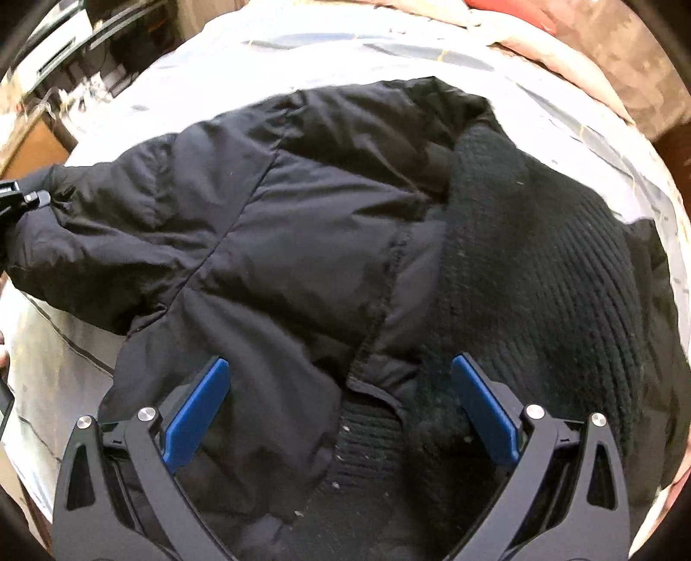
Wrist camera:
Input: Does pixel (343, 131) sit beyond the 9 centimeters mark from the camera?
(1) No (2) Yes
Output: 2
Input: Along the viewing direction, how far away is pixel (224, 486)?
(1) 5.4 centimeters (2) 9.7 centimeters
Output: 2
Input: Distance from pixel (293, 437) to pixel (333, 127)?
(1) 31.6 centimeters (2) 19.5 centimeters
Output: 2
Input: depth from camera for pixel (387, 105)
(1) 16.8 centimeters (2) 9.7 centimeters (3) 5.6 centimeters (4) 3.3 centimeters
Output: 1
